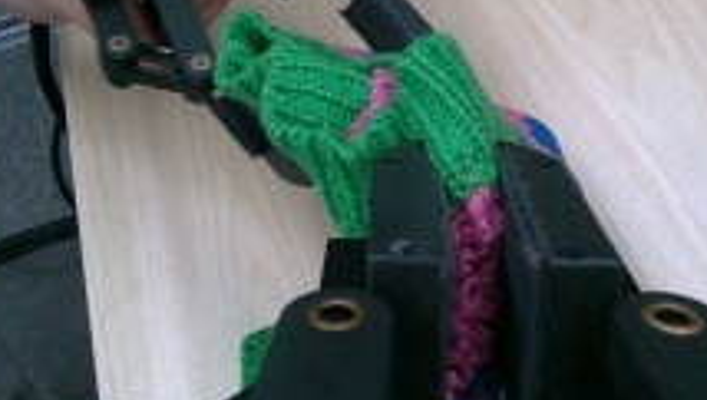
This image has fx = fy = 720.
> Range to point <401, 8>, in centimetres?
It's roughly 22.6 cm from the lens.
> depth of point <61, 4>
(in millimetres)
Somewhere near 263 mm.
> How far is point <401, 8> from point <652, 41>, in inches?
About 5.5 in.
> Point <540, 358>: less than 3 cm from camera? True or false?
False.
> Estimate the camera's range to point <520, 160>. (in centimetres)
Its depth is about 9.7 cm.
